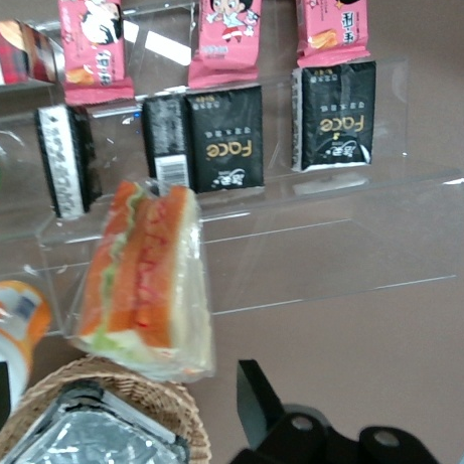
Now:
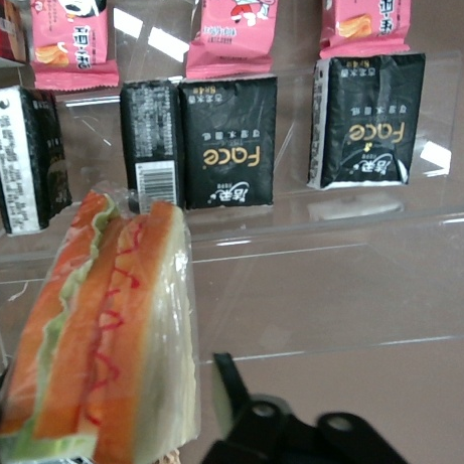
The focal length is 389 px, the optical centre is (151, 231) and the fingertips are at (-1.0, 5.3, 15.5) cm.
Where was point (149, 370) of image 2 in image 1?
[177, 295]
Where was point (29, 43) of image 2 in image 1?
[58, 66]
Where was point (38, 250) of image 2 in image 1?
[81, 230]
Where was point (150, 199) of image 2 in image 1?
[168, 185]
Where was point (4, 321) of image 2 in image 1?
[57, 288]
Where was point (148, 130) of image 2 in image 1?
[164, 132]
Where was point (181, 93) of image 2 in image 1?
[187, 102]
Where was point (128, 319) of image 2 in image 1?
[160, 263]
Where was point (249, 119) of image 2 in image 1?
[241, 119]
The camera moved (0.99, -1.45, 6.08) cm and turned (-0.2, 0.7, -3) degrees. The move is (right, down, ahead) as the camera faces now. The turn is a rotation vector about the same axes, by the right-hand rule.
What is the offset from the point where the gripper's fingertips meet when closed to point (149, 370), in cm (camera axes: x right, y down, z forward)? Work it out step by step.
Same point in image 1: (177, 295)
Lens distortion: small
Without the rotation = (177, 295) rotated by (0.2, -0.7, 3) degrees = (169, 295)
Parallax in y = 295 - 370 = -75 px
Pixels from centre = 295 - 231 = 64 px
Depth = (focal length * move down - pixels from centre * move ahead) / parallax = (389 * (-1.45) - 64 * 6.08) / (-75) = (-564.05 - 389.12) / (-75) = -953.17 / (-75) = 12.7 cm
Right of the camera = (x - centre x) * depth / focal length = (149 - 151) * 12.7 / 389 = -0.1 cm
Down from the camera = (y - centre y) * depth / focal length = (370 - 231) * 12.7 / 389 = 4.5 cm
From the fingertips = (right, down, depth) - fingertips = (-0.1, 4.5, 12.7) - (-1.0, 5.3, 15.5) = (0.9, -0.8, -2.8) cm
Would closing now pinch that exact spot? maybe
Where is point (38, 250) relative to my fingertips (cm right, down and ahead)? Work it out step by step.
Same point in image 1: (81, 230)
Lens distortion: small
Without the rotation = (81, 230) rotated by (0.2, -0.7, 3) degrees = (76, 225)
Parallax in x = 76 - 38 = 38 px
Pixels from centre = 76 - 151 = -75 px
Depth = (focal length * move right - pixels from centre * move ahead) / parallax = (389 * 0.99 - (-75) * 6.08) / 38 = (385.11 - (-456)) / 38 = 841.11 / 38 = 22.1 cm
Right of the camera = (x - centre x) * depth / focal length = (38 - 151) * 22.1 / 389 = -6.4 cm
Down from the camera = (y - centre y) * depth / focal length = (250 - 231) * 22.1 / 389 = 1.1 cm
From the fingertips = (right, down, depth) - fingertips = (-6.4, 1.1, 22.1) - (-1.0, 5.3, 15.5) = (-5.4, -4.2, 6.6) cm
Would closing now pinch that exact spot? no
